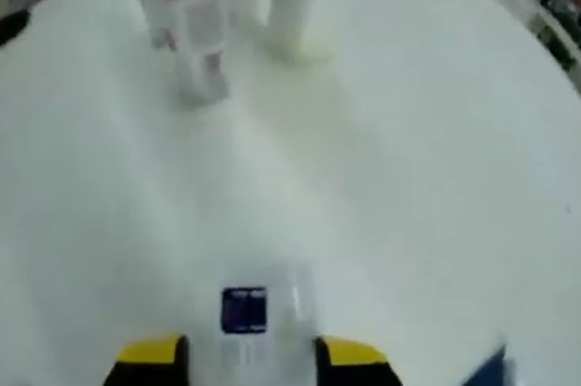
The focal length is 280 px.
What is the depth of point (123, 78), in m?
0.18
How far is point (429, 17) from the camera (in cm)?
23.6
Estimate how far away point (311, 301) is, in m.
0.14
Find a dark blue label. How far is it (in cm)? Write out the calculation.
Pixel: (252, 324)
Edge pixels: (222, 310), (266, 310)
Apparent span = 266 - 222 = 44 px
Physical span ≈ 2.3 cm
Distance from the camera = focal length × physical span / apparent span = 280 × 2.3 / 44 = 14.6 cm
